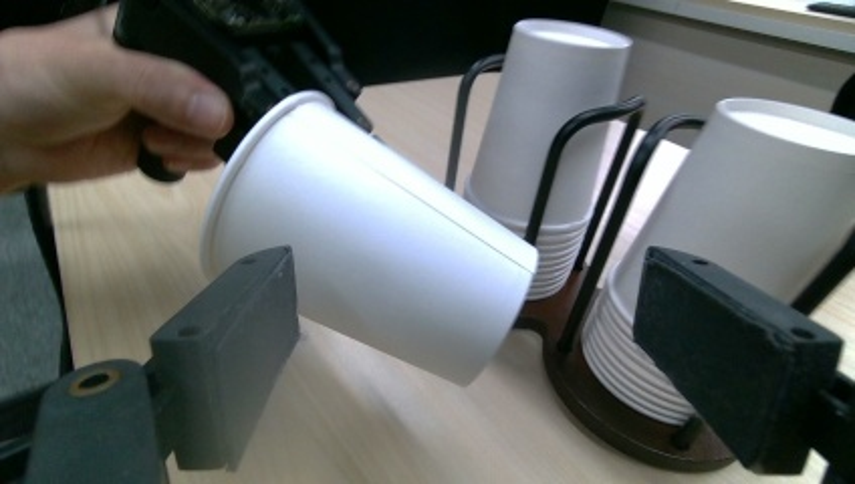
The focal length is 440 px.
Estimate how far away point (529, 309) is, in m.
0.252
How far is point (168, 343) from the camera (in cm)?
6.1
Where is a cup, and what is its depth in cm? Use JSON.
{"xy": [374, 251], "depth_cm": 13.4}
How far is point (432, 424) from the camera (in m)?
0.202
